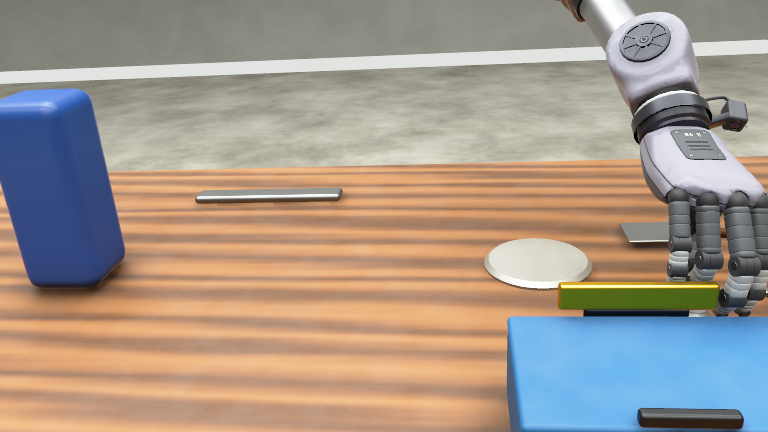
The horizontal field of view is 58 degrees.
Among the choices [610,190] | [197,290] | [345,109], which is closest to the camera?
[197,290]

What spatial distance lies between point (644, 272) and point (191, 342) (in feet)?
1.590

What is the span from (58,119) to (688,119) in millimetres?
608

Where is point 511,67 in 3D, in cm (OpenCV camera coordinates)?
(106.5, -124.0, 573.6)

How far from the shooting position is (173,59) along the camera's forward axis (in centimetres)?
684.0

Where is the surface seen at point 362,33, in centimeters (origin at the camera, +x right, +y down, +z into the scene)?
(-20.5, -174.2, 655.8)

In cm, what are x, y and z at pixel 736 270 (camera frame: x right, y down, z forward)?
(26.2, 4.0, 51.0)

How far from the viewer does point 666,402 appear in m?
0.436

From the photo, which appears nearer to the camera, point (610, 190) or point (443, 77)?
point (610, 190)

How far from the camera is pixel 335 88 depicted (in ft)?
17.655

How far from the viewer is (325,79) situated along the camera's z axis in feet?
18.794

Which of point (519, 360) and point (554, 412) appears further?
point (519, 360)

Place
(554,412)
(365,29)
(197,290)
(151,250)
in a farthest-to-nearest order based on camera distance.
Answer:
(365,29) → (151,250) → (197,290) → (554,412)

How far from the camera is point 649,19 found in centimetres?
63.0

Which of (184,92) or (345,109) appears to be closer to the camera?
(345,109)

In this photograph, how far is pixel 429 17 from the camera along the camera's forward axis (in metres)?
6.439

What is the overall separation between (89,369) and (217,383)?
0.431 ft

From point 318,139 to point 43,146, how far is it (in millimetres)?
3403

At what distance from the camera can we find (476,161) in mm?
3550

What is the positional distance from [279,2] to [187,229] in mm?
5989

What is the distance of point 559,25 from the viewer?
6353mm

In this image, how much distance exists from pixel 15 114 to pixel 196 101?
15.491ft

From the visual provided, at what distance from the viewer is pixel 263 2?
21.442 feet
